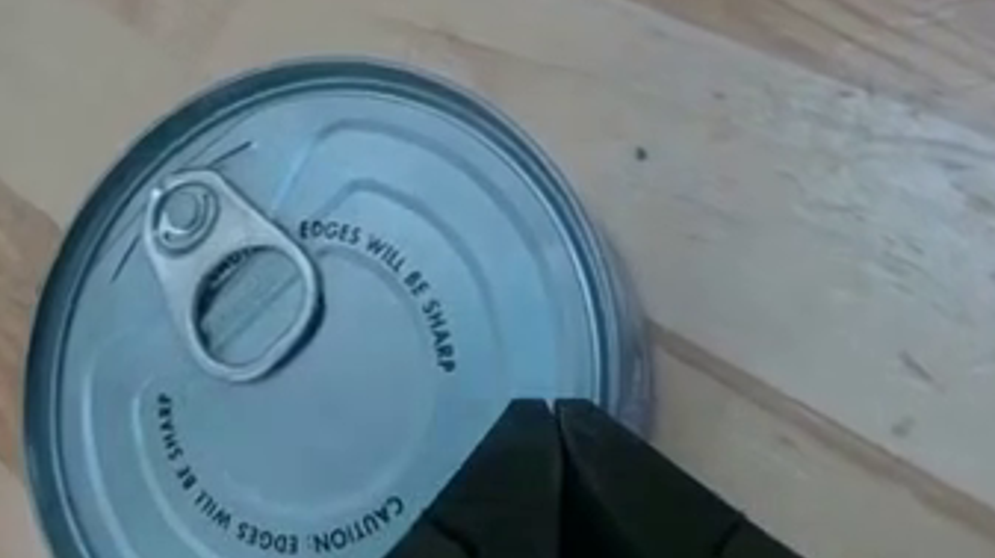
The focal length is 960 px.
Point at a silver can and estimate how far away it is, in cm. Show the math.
Position in the image: (332, 281)
Edges: (31, 485), (562, 183)
Size in pixels = sqrt((562 - 31)^2 + (485 - 183)^2) = 611 px
Physical size ≈ 8.5 cm
Depth = focal length * physical size / size in pixels = 960 * 8.5 / 611 = 13.4 cm
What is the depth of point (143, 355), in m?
0.14
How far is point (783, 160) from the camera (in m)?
0.14
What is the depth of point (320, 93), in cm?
13.4
